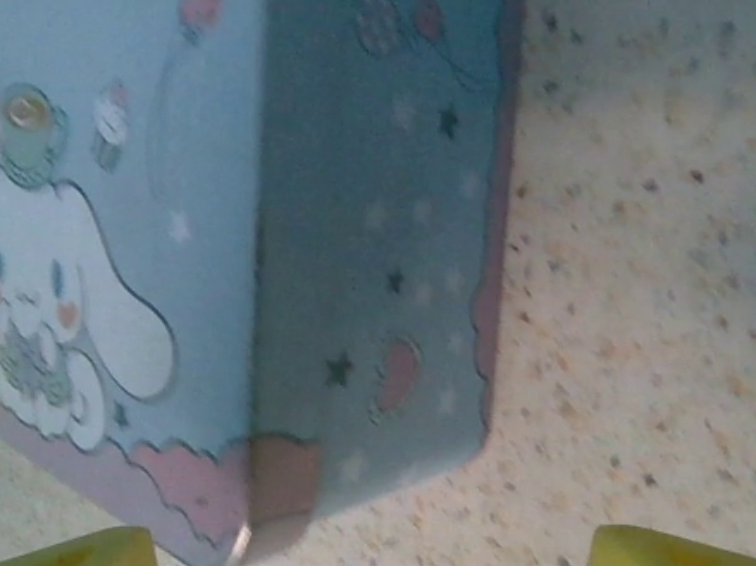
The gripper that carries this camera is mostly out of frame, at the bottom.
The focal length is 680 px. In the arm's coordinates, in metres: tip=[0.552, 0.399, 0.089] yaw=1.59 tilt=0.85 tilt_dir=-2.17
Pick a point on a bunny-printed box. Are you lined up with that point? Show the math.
Bunny-printed box: at (214, 114)
Spot straight below the gripper: (592, 466)
Gap right in the image ≈ -0.024 m
Gap up in the image ≈ 0.064 m
Image right, in the arm's axes = (cos(yaw), sin(yaw)) = (cos(1.59), sin(1.59)) = (-0.019, 1.000)
Image up, in the arm's axes = (-sin(yaw), cos(yaw)) = (-1.000, -0.019)
Move = gap right × image right + gap up × image up = -0.024 × (-0.019, 1.000) + 0.064 × (-1.000, -0.019) = (-0.064, -0.025) m
Goal = tip + move = (0.552, 0.399) + (-0.064, -0.025) = (0.488, 0.374) m
Distance to move = √((-0.064)² + (-0.025)²) = 0.069 m
Lined up (within 0.02 m)? 0.069 ≥ 0.02, so no
